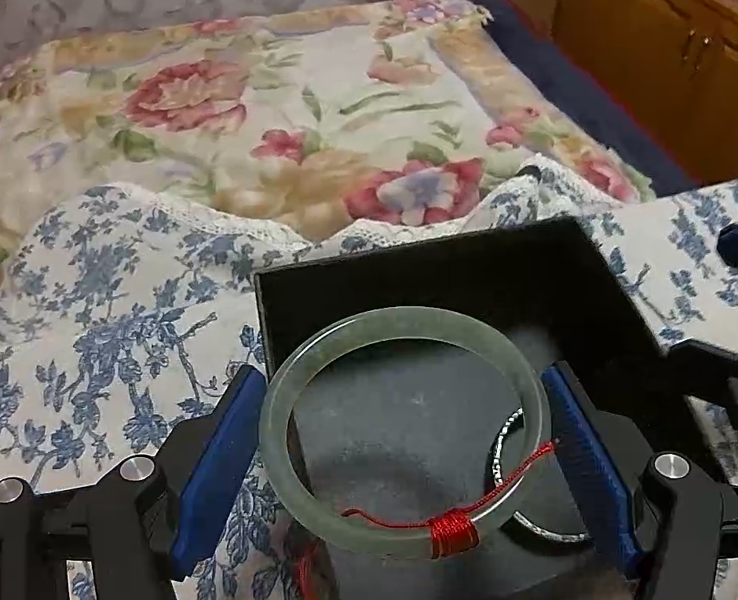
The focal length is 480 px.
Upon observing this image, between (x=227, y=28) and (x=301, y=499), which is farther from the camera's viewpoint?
(x=227, y=28)

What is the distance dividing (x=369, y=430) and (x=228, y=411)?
0.094 m

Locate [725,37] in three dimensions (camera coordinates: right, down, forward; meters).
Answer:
(0.975, -0.697, 0.906)

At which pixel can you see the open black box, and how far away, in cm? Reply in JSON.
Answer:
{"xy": [484, 277], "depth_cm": 19.0}

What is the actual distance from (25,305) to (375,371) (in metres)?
0.467

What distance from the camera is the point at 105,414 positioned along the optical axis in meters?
0.188

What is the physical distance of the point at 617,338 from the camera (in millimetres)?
166

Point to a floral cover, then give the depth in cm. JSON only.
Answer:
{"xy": [287, 106], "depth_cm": 82.8}

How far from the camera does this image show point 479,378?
202mm

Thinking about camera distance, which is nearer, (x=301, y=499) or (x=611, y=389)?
(x=301, y=499)

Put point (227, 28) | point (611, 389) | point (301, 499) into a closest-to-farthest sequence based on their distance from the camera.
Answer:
point (301, 499), point (611, 389), point (227, 28)

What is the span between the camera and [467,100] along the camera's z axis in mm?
848

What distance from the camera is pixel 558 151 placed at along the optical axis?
29.20 inches

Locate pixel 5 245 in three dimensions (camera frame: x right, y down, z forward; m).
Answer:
(-0.528, -0.061, 0.552)

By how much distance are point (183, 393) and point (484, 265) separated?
5.39 inches

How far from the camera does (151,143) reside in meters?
0.745

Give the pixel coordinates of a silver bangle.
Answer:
(504, 431)

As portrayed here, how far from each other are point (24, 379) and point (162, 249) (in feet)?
1.284

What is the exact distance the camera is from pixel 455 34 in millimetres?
1019

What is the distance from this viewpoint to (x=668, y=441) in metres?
0.143

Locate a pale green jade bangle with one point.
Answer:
(326,340)
